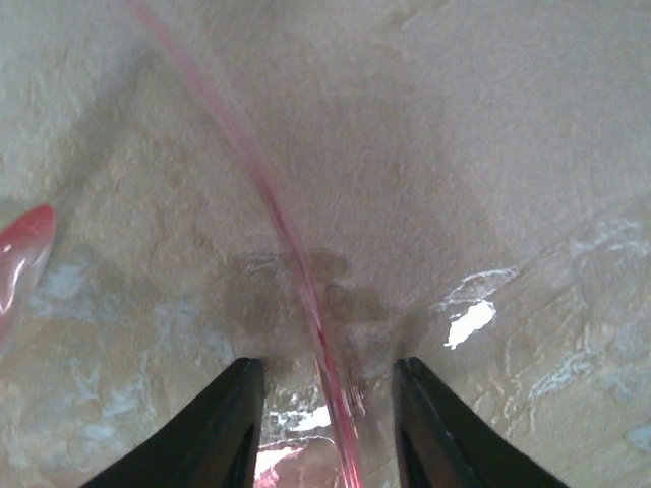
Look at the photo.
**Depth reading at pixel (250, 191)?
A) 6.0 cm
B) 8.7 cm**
B

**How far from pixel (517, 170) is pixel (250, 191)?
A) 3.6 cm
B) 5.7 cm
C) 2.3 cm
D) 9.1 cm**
B

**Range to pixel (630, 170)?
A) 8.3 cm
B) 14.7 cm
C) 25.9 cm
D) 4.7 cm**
A

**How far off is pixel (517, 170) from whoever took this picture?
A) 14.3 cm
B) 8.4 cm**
B

